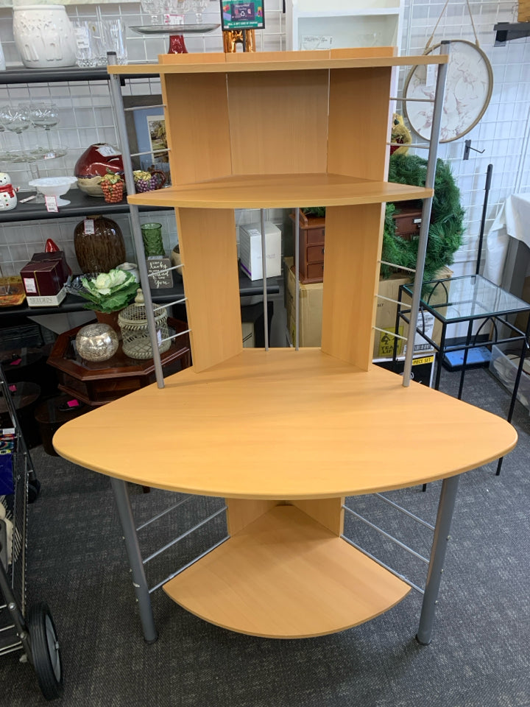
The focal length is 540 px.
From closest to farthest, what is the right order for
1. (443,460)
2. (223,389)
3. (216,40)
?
(443,460) < (223,389) < (216,40)

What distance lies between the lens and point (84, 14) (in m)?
2.33

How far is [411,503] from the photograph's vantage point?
2223 mm

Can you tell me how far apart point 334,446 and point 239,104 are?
36.4 inches

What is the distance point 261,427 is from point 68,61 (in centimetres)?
167

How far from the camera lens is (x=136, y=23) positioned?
237 centimetres

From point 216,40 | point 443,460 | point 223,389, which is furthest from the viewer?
point 216,40

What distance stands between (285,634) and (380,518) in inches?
29.7

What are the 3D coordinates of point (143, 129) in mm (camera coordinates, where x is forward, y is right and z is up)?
(2395, -537, 987)

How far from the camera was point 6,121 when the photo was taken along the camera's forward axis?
7.38ft

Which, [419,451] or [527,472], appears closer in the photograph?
[419,451]

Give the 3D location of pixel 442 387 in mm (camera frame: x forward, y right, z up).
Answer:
(2936, 956, -181)

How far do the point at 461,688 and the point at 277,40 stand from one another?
263 cm

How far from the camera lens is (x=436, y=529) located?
4.89ft

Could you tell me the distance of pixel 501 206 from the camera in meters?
2.99

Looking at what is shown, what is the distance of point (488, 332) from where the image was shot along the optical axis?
3.37 m

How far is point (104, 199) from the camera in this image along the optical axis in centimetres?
232

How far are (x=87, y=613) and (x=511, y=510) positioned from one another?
1.63 meters

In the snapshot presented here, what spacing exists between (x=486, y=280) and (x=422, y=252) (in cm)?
131

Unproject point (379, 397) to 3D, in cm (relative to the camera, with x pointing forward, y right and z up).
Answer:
(150, 32, -12)

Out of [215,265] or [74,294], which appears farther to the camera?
[74,294]

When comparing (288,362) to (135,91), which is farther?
(135,91)

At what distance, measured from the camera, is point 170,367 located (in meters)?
2.50
